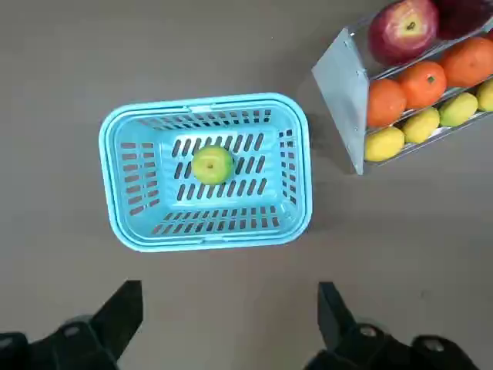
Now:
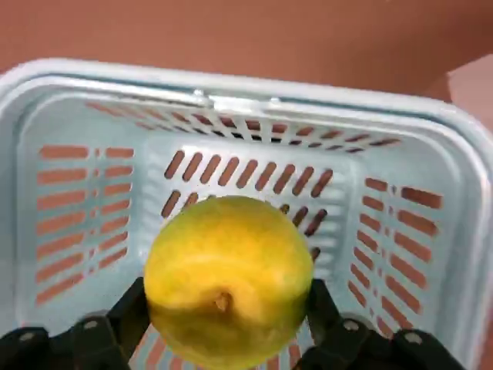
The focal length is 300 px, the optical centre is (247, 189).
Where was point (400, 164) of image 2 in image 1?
[282, 120]
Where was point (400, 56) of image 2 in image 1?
[285, 65]
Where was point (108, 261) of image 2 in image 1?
[152, 204]
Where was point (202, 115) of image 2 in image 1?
[188, 116]
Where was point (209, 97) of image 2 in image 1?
[189, 108]
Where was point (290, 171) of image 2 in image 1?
[240, 138]
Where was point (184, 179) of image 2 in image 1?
[183, 155]
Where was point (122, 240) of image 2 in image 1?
[157, 193]
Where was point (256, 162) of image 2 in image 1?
[220, 137]
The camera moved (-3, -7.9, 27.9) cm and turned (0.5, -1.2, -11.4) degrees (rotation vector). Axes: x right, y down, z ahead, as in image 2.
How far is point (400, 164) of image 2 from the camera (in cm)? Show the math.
In image 1: (282, 120)
Lens distortion: small
Without the rotation = (282, 120) rotated by (-0.5, 1.2, 11.4) degrees = (301, 131)
Parallax in x = 301 - 400 = -99 px
Pixels from centre = 301 - 247 = 54 px
Depth = (focal length * move right - pixels from centre * move ahead) / parallax = (300 * (-3) - 54 * 27.9) / (-99) = (-900 - 1506.6) / (-99) = -2406.6 / (-99) = 24.3 cm
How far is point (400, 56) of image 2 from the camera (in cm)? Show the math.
In image 1: (285, 65)
Lens distortion: small
Without the rotation = (285, 65) rotated by (-0.5, 1.2, 11.4) degrees = (315, 78)
Parallax in x = 315 - 400 = -85 px
Pixels from centre = 315 - 247 = 68 px
Depth = (focal length * move right - pixels from centre * move ahead) / parallax = (300 * (-3) - 68 * 27.9) / (-85) = (-900 - 1897.2) / (-85) = -2797.2 / (-85) = 32.9 cm
